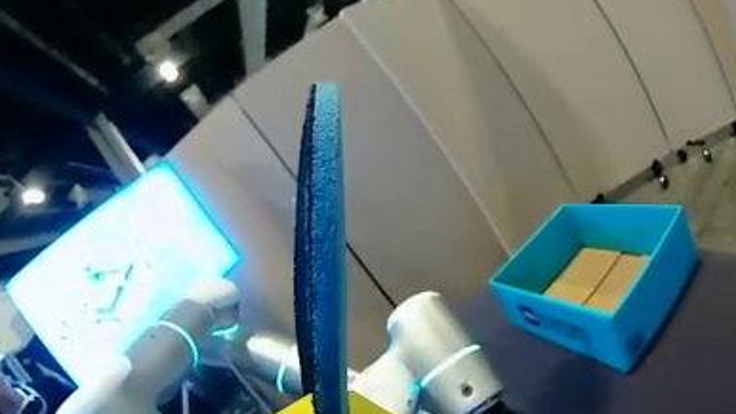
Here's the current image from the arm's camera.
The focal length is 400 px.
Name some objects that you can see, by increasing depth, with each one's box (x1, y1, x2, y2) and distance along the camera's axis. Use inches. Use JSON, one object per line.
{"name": "blue box", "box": [492, 204, 698, 372], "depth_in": 20.6}
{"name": "brown cardboard box", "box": [585, 254, 648, 313], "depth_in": 28.2}
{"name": "brown cardboard box", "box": [543, 248, 620, 303], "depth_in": 32.8}
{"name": "large display screen", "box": [8, 164, 240, 385], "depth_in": 62.9}

